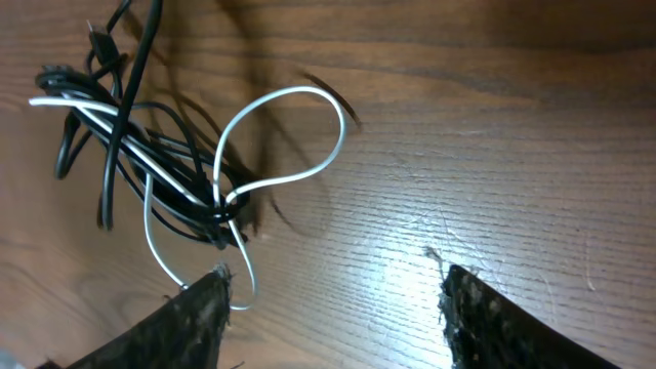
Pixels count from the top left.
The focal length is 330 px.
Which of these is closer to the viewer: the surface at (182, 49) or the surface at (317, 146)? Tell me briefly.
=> the surface at (317, 146)
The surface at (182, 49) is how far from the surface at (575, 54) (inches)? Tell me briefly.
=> I get 9.2 in.
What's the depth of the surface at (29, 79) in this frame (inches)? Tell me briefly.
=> 14.1 in, roughly.
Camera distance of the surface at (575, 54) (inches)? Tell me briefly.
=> Its depth is about 5.3 in.
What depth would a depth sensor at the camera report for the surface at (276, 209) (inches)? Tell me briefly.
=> It's 9.0 in away.
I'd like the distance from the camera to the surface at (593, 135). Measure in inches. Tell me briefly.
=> The camera is 5.4 in from the surface at (593, 135).
